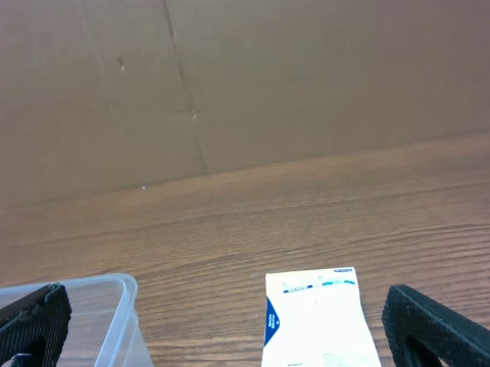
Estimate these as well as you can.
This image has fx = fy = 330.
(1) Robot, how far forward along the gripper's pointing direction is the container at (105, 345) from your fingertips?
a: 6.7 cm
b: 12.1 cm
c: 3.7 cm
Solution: a
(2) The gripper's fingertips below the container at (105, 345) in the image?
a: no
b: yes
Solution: a
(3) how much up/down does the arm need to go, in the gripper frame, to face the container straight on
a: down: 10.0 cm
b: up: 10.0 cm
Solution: a
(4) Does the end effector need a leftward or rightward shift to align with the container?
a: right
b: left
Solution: b
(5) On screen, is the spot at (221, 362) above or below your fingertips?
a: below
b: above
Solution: a
